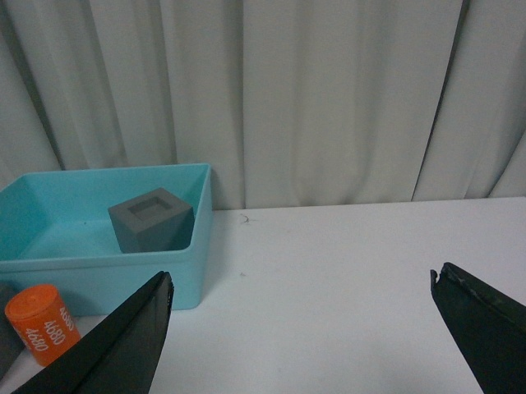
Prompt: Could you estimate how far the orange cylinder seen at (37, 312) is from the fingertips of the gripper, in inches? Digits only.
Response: 13.0

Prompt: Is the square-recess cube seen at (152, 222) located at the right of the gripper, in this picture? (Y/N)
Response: N.

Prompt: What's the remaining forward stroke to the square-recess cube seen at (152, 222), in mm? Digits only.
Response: 294

